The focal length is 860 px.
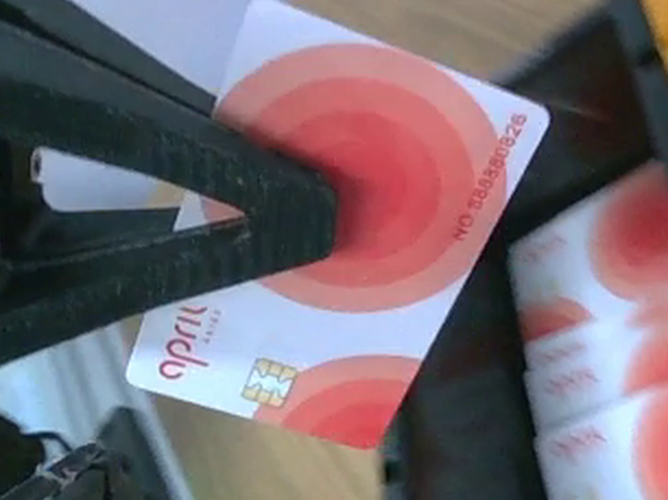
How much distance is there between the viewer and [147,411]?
529 millimetres

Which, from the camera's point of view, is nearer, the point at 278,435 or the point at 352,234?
the point at 352,234

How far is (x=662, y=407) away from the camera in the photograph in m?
0.27

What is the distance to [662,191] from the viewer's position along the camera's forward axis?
0.30m

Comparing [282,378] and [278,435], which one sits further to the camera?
[278,435]

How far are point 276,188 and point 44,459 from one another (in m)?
0.33

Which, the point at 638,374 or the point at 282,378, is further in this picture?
the point at 638,374

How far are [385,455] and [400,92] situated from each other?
145 millimetres

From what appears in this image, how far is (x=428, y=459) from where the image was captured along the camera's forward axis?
0.882ft

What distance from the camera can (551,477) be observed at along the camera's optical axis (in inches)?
11.47

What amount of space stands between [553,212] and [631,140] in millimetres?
49

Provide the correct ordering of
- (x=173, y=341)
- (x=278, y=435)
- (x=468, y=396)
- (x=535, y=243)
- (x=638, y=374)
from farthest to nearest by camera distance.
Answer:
(x=278, y=435) > (x=535, y=243) > (x=468, y=396) > (x=638, y=374) > (x=173, y=341)

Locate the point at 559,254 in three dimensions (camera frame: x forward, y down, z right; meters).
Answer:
(0.327, 0.002, 0.088)

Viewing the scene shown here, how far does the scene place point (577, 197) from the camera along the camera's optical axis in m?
0.33

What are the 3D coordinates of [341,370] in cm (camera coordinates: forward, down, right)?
(17.3, 2.4, 0.2)

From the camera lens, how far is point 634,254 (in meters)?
0.30

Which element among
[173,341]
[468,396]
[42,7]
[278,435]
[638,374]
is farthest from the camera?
[278,435]

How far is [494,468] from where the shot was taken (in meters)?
0.29

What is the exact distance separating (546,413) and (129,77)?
0.689ft

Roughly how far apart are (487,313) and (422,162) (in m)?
0.19

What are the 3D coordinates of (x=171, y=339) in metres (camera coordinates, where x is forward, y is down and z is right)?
(0.170, 0.017, -0.031)

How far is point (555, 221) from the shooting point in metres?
0.34

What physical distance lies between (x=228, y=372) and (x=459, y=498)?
127 mm
